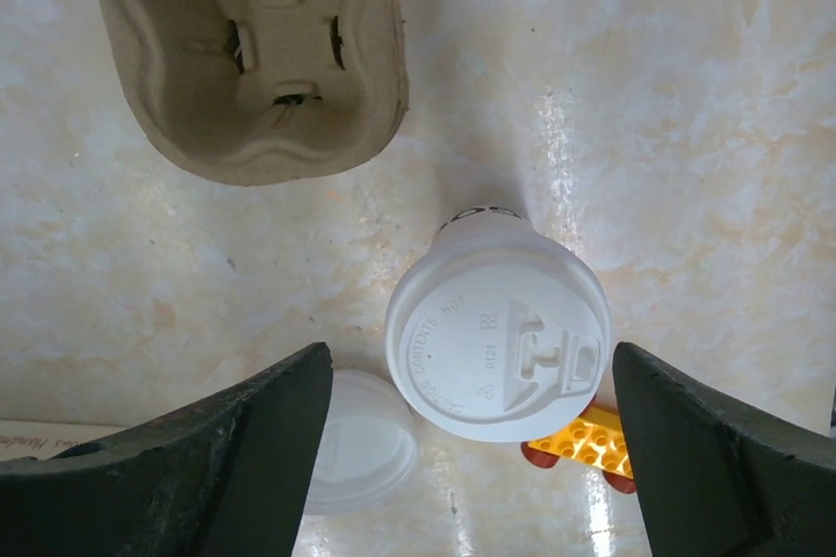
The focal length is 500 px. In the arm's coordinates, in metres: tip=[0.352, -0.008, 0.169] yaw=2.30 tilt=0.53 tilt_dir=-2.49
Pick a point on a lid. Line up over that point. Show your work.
Lid: at (367, 449)
Where the gripper would land: (469, 308)
Gap right in the picture ≈ -0.062 m
Gap up in the picture ≈ -0.137 m
Picture right, in the arm's axes = (cos(yaw), sin(yaw)) = (cos(2.30), sin(2.30)) = (-0.666, 0.746)
Picture up, in the arm's axes = (-sin(yaw), cos(yaw)) = (-0.746, -0.666)
Move = gap right · picture right + gap up · picture up = -0.062 · (-0.666, 0.746) + (-0.137) · (-0.746, -0.666) = (0.143, 0.045) m
Goal = tip + move = (0.352, -0.008) + (0.143, 0.045) = (0.495, 0.037) m
Length of the move = √(0.143² + 0.045²) = 0.150 m
Lined up before the move (within 0.02 m)? 0.150 ≥ 0.02, so no
